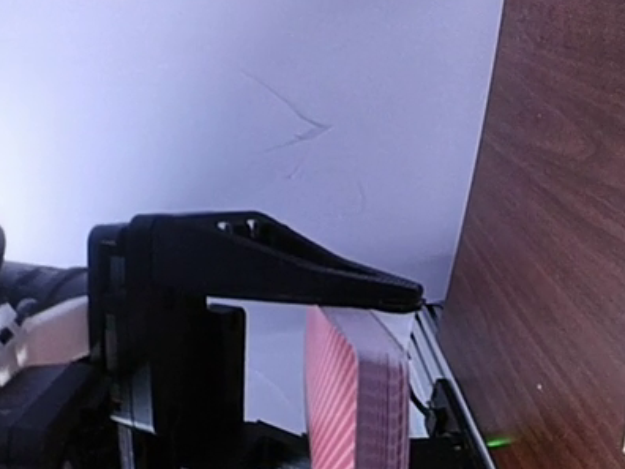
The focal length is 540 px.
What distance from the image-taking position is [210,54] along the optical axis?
1.624 feet

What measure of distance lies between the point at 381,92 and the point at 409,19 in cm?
7.8

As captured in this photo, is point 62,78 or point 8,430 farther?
point 62,78

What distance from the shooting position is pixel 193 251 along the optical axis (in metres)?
0.155

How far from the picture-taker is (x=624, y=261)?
27.3 cm

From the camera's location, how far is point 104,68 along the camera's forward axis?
1.620ft

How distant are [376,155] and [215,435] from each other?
1.291 feet

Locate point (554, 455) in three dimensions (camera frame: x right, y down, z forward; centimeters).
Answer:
(16.8, 15.0, 32.2)

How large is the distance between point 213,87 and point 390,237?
0.248 metres

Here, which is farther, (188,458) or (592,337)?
(592,337)

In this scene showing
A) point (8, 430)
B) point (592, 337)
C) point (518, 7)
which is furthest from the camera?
point (518, 7)

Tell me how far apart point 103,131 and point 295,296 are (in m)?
0.448

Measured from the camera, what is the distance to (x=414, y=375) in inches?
24.58

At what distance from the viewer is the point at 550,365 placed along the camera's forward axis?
0.344 meters

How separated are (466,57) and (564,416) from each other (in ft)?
1.128

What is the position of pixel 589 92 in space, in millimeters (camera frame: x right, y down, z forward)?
(179, -96, 310)

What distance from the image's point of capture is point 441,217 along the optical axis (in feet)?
1.893

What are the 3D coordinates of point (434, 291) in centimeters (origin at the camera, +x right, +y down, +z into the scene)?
(14.5, 6.7, 62.2)

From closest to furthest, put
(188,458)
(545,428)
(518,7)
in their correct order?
(188,458) → (545,428) → (518,7)

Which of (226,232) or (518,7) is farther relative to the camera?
(518,7)

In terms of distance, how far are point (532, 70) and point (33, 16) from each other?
18.33 inches

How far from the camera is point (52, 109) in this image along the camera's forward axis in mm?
509

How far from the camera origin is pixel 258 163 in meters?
0.548
